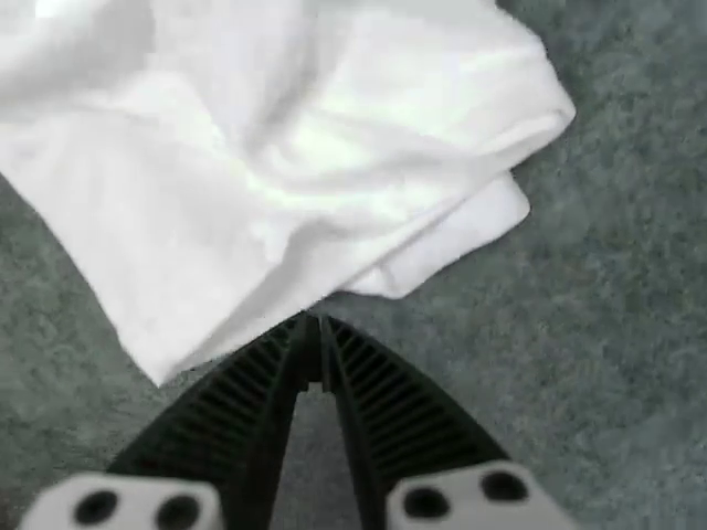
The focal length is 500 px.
I'd like to know which is nearer the camera: the spot at <651, 286> or the spot at <326, 91>. spot at <326, 91>
What is the depth value of the spot at <229, 489>? (in mm) 79
Find the distance between the spot at <540, 86> and the camera. (in mm) 150
hey which is further back, the spot at <664, 155> or the spot at <656, 316> spot at <656, 316>
